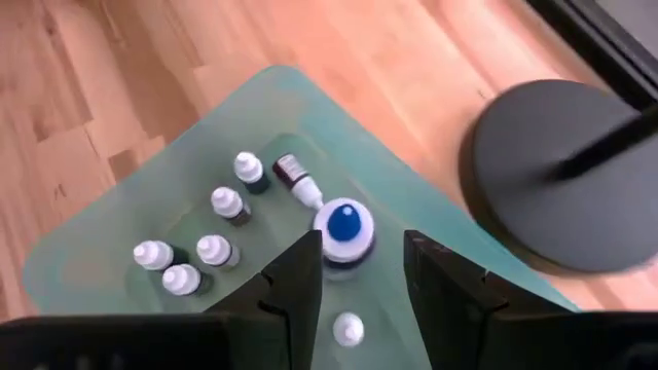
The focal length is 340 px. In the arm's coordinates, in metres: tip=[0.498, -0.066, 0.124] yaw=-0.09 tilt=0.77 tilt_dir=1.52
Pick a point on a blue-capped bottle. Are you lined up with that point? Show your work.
Blue-capped bottle: at (342, 228)
Spot straight below the gripper: (357, 290)
Error right in the picture ~ -0.009 m
Error up in the picture ~ 0.015 m
Picture right, in the arm's axes = (cos(yaw), sin(yaw)) = (cos(-0.09), sin(-0.09)) = (0.996, -0.090)
Picture up, in the arm's axes = (-sin(yaw), cos(yaw)) = (0.090, 0.996)
Move = error right * picture right + error up * picture up = -0.009 * (0.996, -0.090) + 0.015 * (0.090, 0.996) = (-0.008, 0.016) m
Goal = tip + move = (0.498, -0.066) + (-0.008, 0.016) = (0.490, -0.050) m
Distance to move = sqrt((-0.008)**2 + 0.016**2) = 0.018 m
Lined up (within 0.02 m)? 0.018 < 0.02, so yes
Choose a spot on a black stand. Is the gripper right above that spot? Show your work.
Black stand: at (565, 176)
Spot straight below the gripper: (357, 290)
Error right in the picture ~ 0.148 m
Error up in the picture ~ 0.075 m
Picture right, in the arm's axes = (cos(yaw), sin(yaw)) = (cos(-0.09), sin(-0.09)) = (0.996, -0.090)
Picture up, in the arm's axes = (-sin(yaw), cos(yaw)) = (0.090, 0.996)
Move = error right * picture right + error up * picture up = 0.148 * (0.996, -0.090) + 0.075 * (0.090, 0.996) = (0.154, 0.061) m
Goal = tip + move = (0.498, -0.066) + (0.154, 0.061) = (0.652, -0.005) m
Distance to move = sqrt(0.154**2 + 0.061**2) = 0.166 m
Lined up (within 0.02 m)? 0.166 >= 0.02, so no
